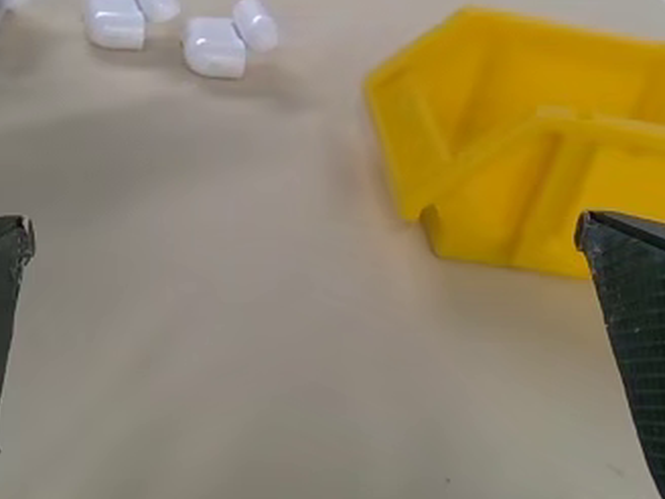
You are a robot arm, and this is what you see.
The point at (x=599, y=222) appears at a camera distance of 10.5 cm.
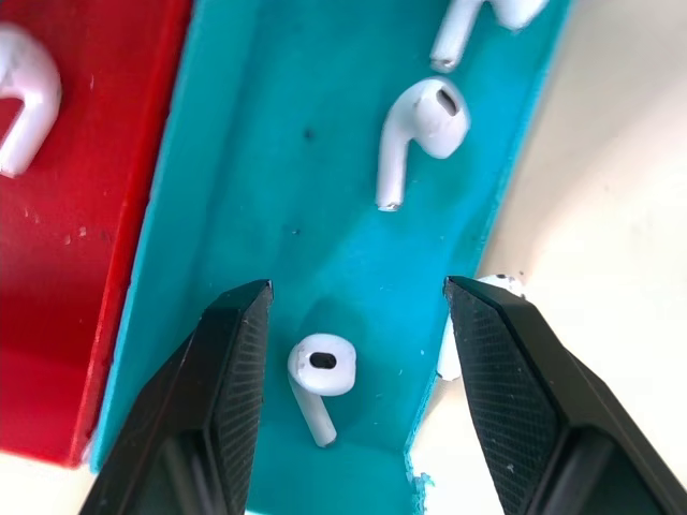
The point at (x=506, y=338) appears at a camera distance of 7.2 cm.
